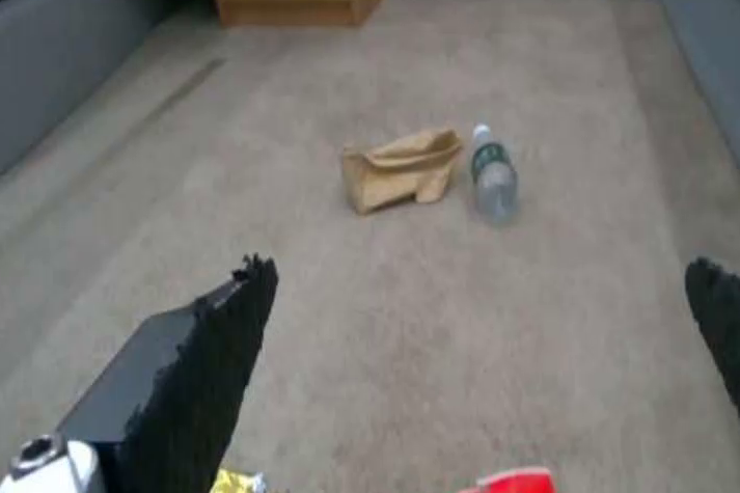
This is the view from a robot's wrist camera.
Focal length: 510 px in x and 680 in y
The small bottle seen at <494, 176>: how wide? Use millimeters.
about 61 millimeters
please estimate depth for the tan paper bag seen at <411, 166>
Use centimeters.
about 76.8 centimeters
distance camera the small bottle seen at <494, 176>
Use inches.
about 27.8 inches
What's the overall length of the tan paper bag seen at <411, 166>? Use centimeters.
about 17.0 centimeters
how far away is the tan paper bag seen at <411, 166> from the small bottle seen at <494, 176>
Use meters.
about 0.136 meters
